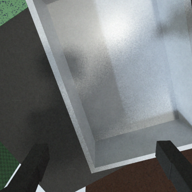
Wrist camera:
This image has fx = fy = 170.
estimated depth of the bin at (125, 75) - 265 mm
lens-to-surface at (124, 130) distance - 291 mm
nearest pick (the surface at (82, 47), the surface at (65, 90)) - The surface at (65, 90)
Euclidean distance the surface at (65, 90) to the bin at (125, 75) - 108 mm
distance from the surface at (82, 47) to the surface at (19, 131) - 184 mm
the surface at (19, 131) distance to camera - 295 mm
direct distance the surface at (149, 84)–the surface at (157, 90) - 16 mm
